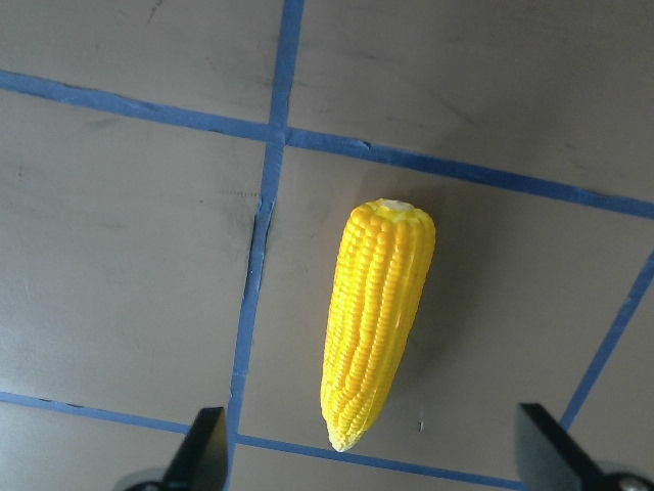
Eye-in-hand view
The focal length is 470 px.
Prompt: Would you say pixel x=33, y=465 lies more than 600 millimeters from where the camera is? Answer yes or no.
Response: no

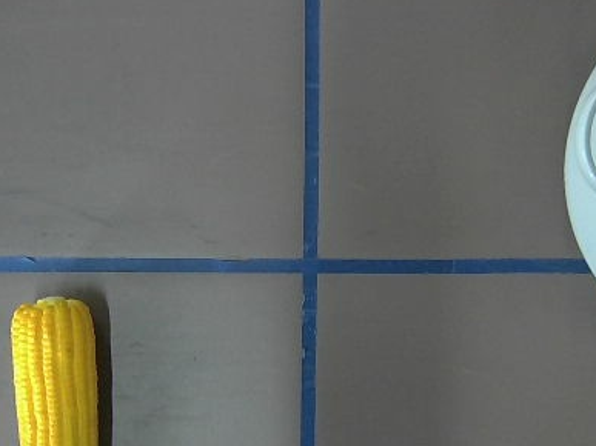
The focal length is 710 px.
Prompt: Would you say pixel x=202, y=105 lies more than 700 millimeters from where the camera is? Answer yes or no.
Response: no

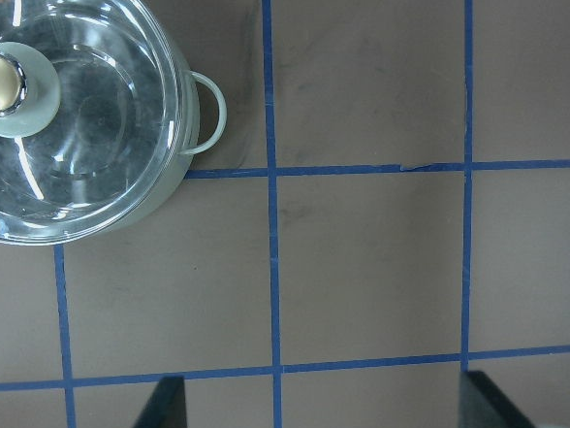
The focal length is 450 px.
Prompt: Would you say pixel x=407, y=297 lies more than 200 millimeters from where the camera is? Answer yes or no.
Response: yes

